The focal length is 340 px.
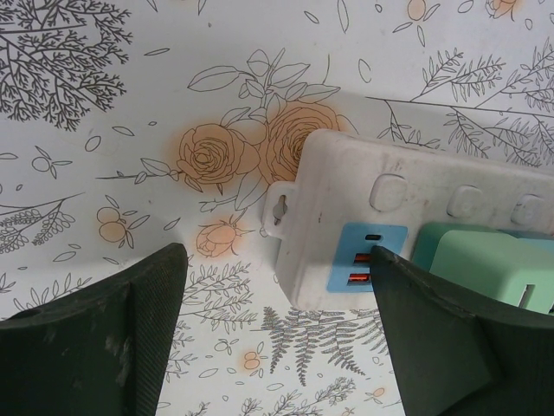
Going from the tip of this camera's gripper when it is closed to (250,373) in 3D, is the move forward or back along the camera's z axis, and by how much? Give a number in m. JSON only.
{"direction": "forward", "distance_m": 0.048}

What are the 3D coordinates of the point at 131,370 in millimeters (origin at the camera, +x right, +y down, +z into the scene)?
(-40, 45, 95)

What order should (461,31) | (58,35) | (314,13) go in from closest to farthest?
(58,35)
(314,13)
(461,31)

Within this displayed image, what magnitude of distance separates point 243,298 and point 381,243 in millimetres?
75

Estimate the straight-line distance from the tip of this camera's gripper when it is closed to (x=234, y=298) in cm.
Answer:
4.3

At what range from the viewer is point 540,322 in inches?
2.54

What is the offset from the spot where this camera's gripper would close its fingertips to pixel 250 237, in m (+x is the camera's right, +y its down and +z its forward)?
(-0.012, -0.005, 0.014)

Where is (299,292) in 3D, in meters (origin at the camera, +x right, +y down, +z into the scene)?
(0.011, 0.036, 0.146)

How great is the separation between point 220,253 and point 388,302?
0.079 meters

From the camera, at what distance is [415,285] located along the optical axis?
0.316 ft

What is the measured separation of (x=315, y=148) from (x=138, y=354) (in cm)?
9.6

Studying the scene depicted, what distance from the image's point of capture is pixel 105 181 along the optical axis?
13.6 centimetres

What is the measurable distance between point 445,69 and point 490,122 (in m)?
0.044

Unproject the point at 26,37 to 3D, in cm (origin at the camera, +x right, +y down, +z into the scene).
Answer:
(-8.3, -5.7, 11.2)

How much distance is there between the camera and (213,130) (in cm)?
14.1

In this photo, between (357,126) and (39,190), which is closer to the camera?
(39,190)

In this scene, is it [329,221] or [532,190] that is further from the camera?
[532,190]

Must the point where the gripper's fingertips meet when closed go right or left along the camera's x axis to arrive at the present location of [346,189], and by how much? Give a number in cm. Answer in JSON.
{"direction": "right", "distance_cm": 2.8}

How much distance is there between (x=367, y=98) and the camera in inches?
6.09

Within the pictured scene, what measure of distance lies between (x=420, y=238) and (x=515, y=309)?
75 millimetres

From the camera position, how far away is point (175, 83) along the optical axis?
0.426ft

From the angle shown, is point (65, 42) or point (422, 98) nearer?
point (65, 42)

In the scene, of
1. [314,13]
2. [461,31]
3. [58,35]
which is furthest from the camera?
[461,31]

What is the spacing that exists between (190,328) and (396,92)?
15.4cm

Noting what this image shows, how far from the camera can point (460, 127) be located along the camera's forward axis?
6.91 inches

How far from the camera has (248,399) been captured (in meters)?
0.205

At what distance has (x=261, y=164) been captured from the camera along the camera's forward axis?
0.499 ft
